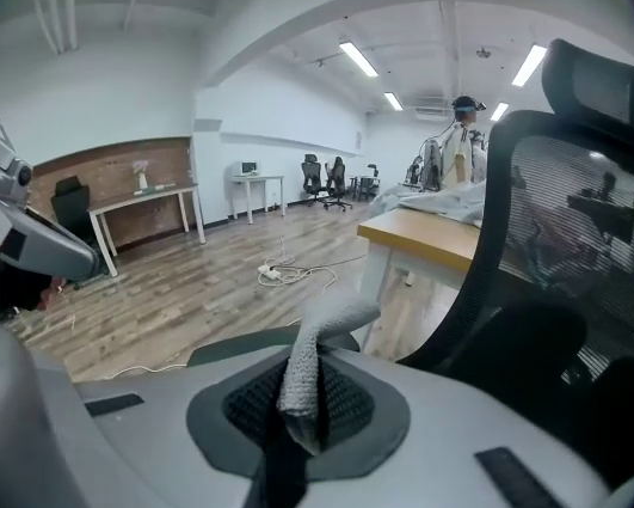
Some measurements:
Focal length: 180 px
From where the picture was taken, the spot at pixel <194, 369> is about 2.3 inches away.
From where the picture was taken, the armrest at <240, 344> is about 8.8 inches away.
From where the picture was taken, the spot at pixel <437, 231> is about 14.4 inches away.
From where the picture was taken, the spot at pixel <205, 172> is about 89.0 inches away.
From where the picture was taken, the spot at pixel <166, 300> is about 43.1 inches away.
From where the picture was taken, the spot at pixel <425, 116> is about 164.6 inches away.
